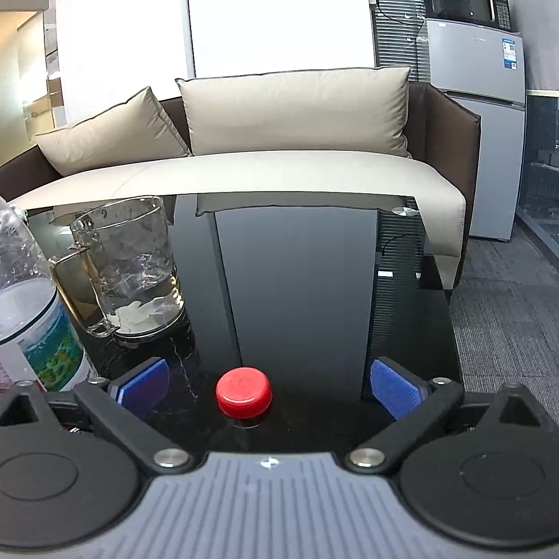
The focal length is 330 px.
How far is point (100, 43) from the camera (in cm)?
146.1
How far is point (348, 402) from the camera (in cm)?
19.0
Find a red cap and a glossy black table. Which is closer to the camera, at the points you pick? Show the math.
Red cap: at (244, 392), depth ~ 18.7 cm
Glossy black table: at (299, 277), depth ~ 32.9 cm
Comparison: 18.7 < 32.9
Closer to the camera: red cap
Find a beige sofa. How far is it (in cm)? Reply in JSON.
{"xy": [272, 175], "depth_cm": 85.1}
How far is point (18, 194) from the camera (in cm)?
145.0
